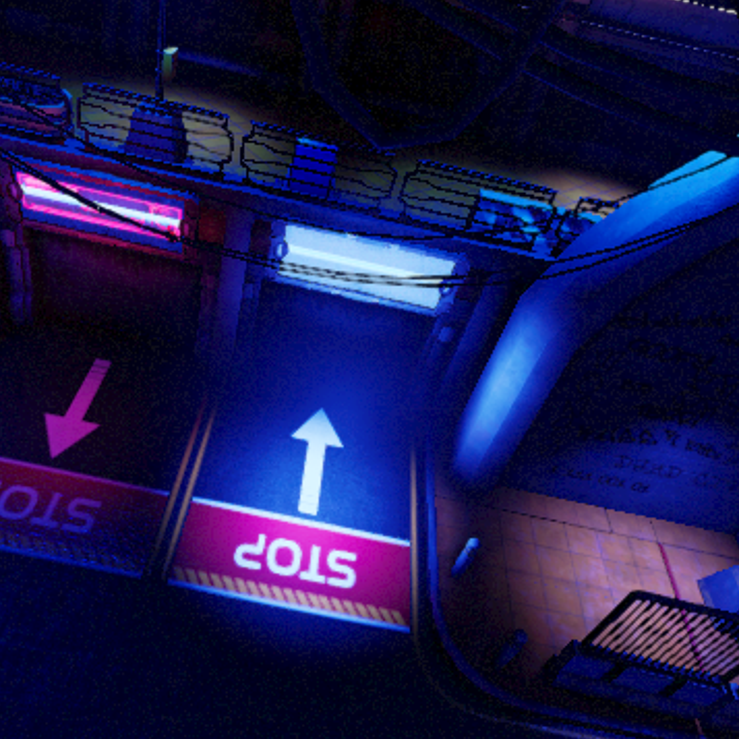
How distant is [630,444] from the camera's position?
539 inches

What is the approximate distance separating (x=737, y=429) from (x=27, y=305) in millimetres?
15021

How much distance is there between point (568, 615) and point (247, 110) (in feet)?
42.5

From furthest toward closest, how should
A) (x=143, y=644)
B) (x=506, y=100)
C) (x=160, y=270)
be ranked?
(x=506, y=100) → (x=160, y=270) → (x=143, y=644)

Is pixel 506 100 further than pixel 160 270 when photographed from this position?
Yes

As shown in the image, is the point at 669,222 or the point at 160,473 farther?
the point at 160,473

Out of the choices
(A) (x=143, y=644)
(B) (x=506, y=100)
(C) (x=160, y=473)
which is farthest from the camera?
(B) (x=506, y=100)

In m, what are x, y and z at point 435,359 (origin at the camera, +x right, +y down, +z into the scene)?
(1.43, -0.25, 15.13)

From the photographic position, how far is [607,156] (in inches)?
698

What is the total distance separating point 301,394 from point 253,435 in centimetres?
178

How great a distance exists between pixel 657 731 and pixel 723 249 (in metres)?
7.92

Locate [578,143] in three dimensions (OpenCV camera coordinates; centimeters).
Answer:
(536, -589, 1769)

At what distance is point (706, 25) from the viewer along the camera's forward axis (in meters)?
14.9

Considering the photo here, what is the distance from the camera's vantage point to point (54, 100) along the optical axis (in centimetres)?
1199

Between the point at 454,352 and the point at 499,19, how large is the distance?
9349mm

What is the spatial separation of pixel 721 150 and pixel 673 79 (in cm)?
100

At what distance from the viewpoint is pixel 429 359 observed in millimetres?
15160

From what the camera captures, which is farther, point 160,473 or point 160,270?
point 160,270

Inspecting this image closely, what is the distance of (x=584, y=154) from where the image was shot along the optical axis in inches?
697

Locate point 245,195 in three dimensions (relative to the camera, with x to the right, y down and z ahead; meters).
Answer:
(-2.33, -3.24, 12.05)

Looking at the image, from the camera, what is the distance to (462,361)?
1454 cm

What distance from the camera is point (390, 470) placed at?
14.5m

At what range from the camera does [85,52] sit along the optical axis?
16.0m
